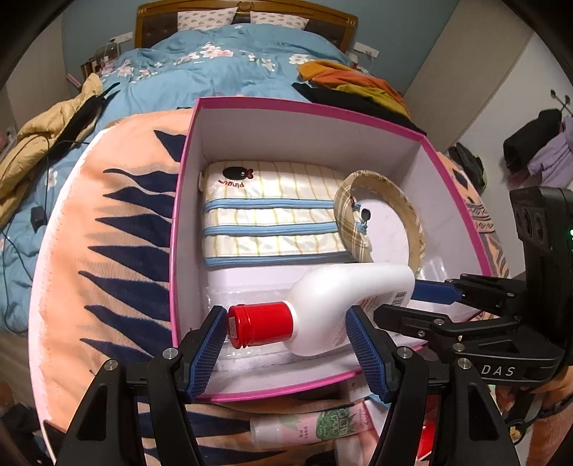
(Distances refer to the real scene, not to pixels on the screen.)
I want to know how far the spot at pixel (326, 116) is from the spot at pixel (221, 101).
11.3cm
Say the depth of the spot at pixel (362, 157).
27.6cm
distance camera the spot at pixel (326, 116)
20.8cm
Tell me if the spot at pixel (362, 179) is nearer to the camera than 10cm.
no
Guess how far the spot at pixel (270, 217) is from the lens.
23.1cm
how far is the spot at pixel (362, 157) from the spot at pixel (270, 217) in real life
16.1cm
